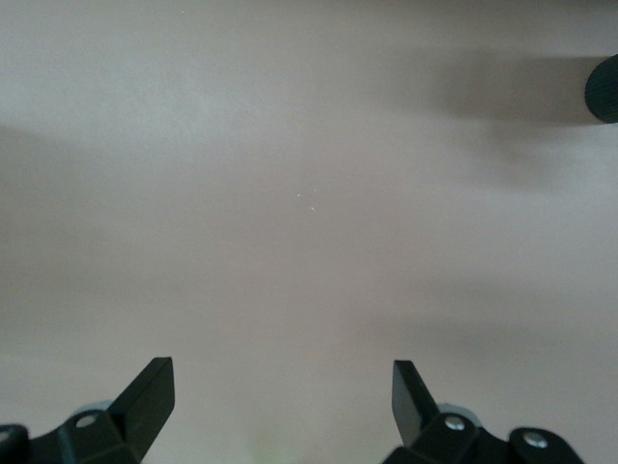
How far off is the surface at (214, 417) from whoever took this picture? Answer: Roughly 674 millimetres from the viewpoint.
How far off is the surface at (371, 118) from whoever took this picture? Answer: Roughly 578 millimetres from the viewpoint.
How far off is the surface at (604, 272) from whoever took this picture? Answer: Roughly 592 millimetres from the viewpoint.
